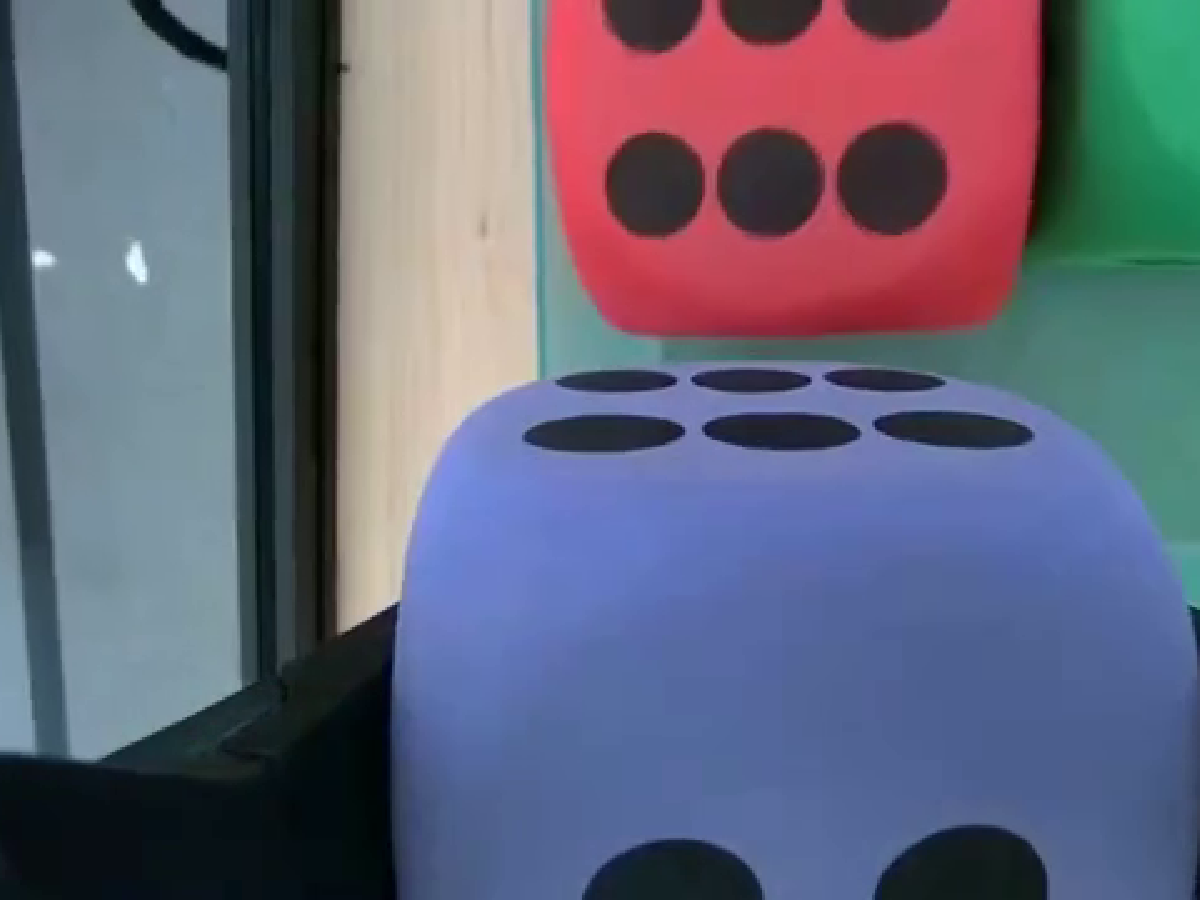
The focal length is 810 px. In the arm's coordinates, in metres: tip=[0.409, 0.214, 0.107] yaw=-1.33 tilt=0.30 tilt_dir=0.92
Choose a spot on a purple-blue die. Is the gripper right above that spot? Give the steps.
Purple-blue die: at (791, 628)
Where the gripper would land: (784, 599)
Error right in the picture: about 0.005 m
Error up in the picture: about 0.012 m, ignoring height (the point only appears below the landing spot because of the viewpoint)
Picture right, in the arm's axes = (cos(yaw), sin(yaw)) = (cos(-1.33), sin(-1.33)) = (0.238, -0.971)
Picture up, in the arm's axes = (-sin(yaw), cos(yaw)) = (0.971, 0.238)
Move = error right * picture right + error up * picture up = 0.005 * (0.238, -0.971) + 0.012 * (0.971, 0.238) = (0.013, -0.002) m
New position = tip + move = (0.409, 0.214) + (0.013, -0.002) = (0.422, 0.212) m
Length of the move = sqrt(0.013^2 + (-0.002)^2) = 0.013 m
Lined up (within 0.02 m)? 0.013 < 0.02, so yes
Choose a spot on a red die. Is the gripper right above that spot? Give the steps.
Red die: at (778, 161)
Where the gripper would land: (784, 599)
Error right in the picture: about -0.003 m
Error up in the picture: about 0.062 m
Picture right, in the arm's axes = (cos(yaw), sin(yaw)) = (cos(-1.33), sin(-1.33)) = (0.238, -0.971)
Picture up, in the arm's axes = (-sin(yaw), cos(yaw)) = (0.971, 0.238)
Move = error right * picture right + error up * picture up = -0.003 * (0.238, -0.971) + 0.062 * (0.971, 0.238) = (0.059, 0.018) m
New position = tip + move = (0.409, 0.214) + (0.059, 0.018) = (0.468, 0.232) m
Length of the move = sqrt(0.059^2 + 0.018^2) = 0.062 m
Lined up (within 0.02 m)? 0.062 >= 0.02, so no
